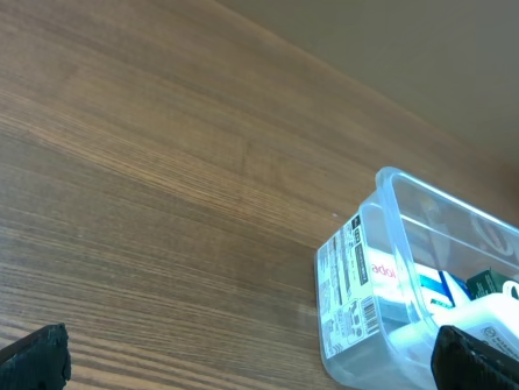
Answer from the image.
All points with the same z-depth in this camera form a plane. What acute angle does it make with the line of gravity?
40°
